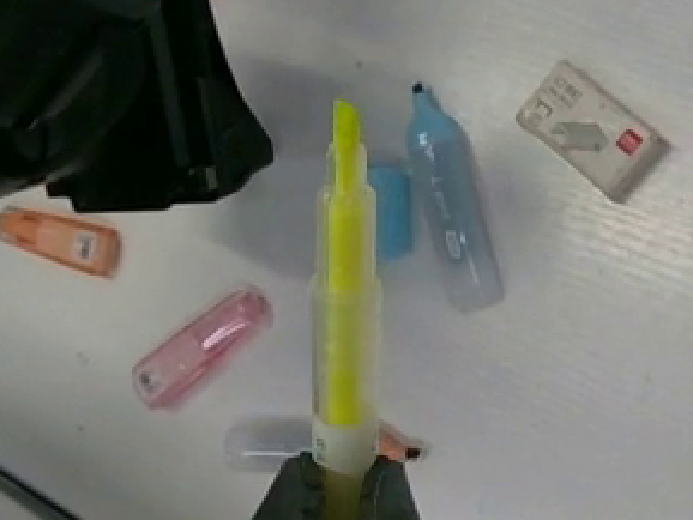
Looking through the camera, the point at [348, 22] is about 46.0 cm away.
The camera depth at the point at [682, 236] is 37.9 cm.
As the crow flies, the point at [406, 346] to the point at [377, 92] is 12.0 cm.
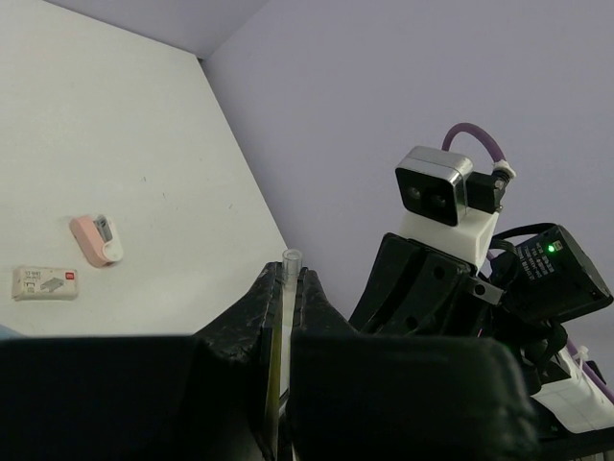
Looking through the camera, the point at [260, 52] is about 81.3 cm away.
The camera depth at the point at [536, 17] is 59.9 cm.
As the crow flies, the point at [261, 389] to the point at [539, 209] is 70.9 cm.
